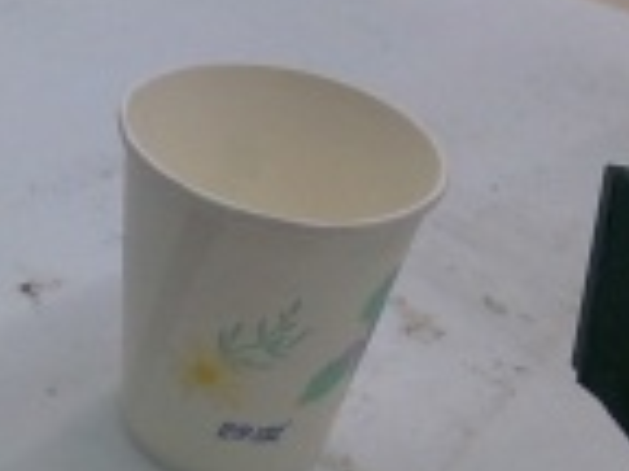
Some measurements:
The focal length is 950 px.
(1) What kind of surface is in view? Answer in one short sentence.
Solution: It is a pale, whitish surface with some brownish marks on it.
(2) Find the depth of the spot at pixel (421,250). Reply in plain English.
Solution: 13.2 inches or so.
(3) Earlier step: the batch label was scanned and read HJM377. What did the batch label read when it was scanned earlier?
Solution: It read HJM377.
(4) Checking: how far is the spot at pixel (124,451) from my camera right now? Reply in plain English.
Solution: It's about 8.9 inches away.
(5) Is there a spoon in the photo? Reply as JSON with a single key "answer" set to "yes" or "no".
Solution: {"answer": "no"}
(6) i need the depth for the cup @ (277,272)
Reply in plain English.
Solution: Maybe 7.2 inches.
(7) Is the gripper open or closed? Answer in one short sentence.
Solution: It can't be told from this photo, because the gripper's jaws aren't clearly in view.
